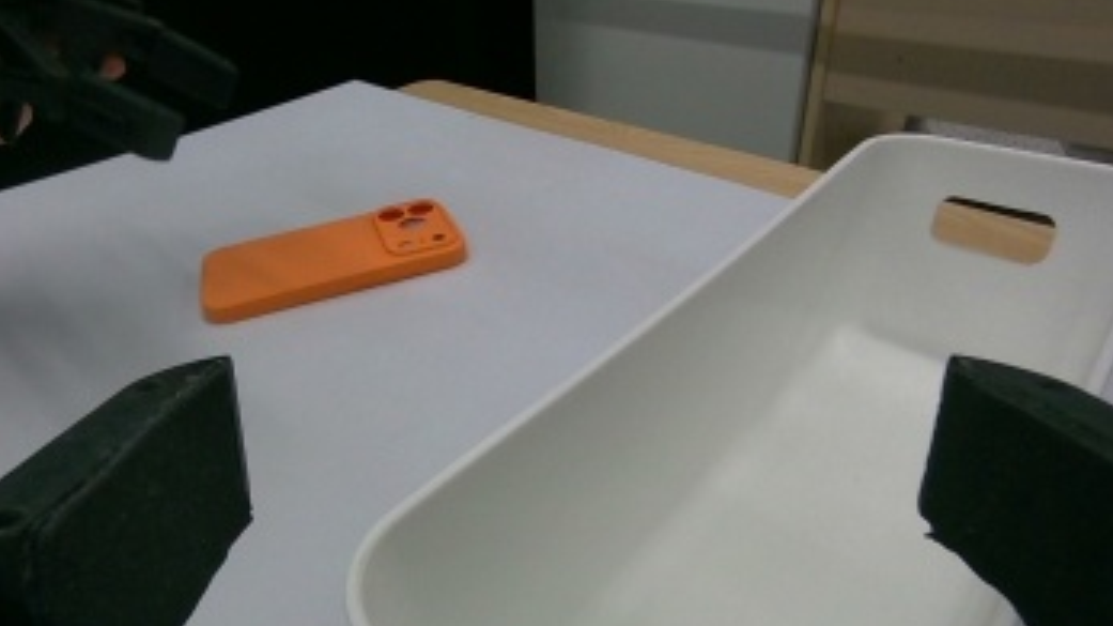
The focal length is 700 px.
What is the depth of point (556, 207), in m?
0.46
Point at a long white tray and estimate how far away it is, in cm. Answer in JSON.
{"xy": [643, 348], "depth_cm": 18.6}
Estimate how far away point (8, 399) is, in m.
0.34
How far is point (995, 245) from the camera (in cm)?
40.9
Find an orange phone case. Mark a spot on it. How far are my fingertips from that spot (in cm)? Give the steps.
Where the fingertips would meet: pixel (573, 373), depth: about 11.2 cm
Orange phone case: pixel (325, 261), depth: about 40.0 cm
Ahead = object depth - fingertip depth = 40.0 - 11.2 = 28.8 cm
Right of the fingertips: about -11.9 cm
Down from the fingertips: about -4.7 cm
Total distance = sqrt(ahead^2 + right^2 + down^2) = sqrt(28.8^2 + (-11.9)^2 + (-4.7)^2) = 31.5 cm
